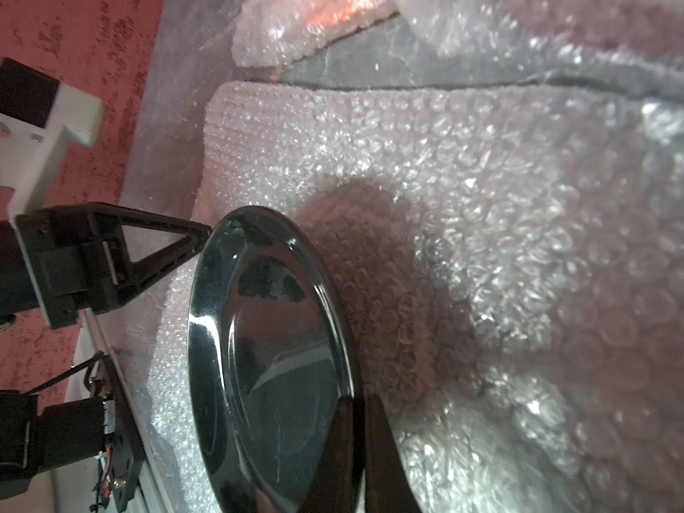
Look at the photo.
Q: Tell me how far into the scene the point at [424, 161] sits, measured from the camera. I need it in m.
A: 0.134 m
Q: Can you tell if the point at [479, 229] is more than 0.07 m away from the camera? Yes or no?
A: Yes
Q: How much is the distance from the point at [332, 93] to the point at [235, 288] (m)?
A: 0.128 m
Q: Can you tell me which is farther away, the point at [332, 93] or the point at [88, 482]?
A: The point at [88, 482]
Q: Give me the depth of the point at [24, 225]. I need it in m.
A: 0.165 m
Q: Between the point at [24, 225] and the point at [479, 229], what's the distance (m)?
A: 0.237 m
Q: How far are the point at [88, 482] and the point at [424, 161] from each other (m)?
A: 0.603 m
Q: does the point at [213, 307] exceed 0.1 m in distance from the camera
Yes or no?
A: Yes
